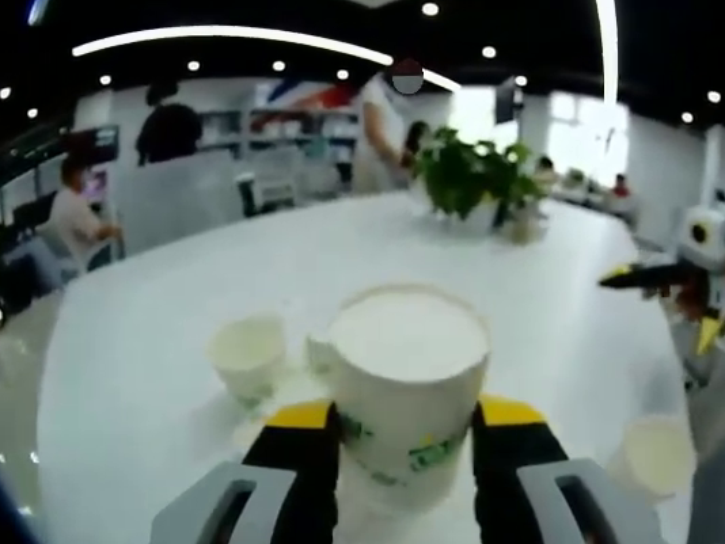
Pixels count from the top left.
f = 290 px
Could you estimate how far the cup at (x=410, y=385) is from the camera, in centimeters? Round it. I'd say 7 cm.
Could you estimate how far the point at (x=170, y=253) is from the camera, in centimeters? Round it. I'd say 68 cm.
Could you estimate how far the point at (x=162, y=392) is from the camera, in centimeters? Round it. I'd say 26 cm.
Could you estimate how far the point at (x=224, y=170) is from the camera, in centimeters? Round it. I'd say 89 cm.
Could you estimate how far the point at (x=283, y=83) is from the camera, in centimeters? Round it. I'd say 437 cm.
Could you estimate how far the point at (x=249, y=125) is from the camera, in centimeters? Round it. I'd say 429 cm.
